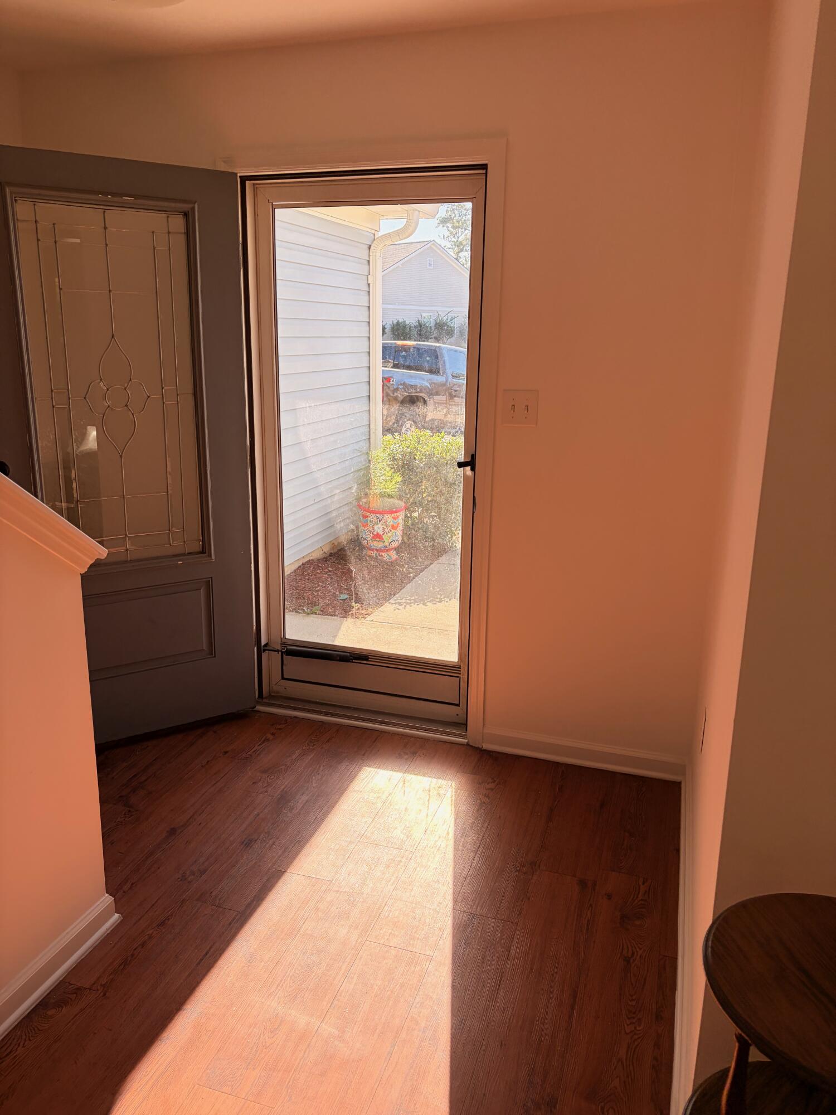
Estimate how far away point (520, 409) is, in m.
2.836
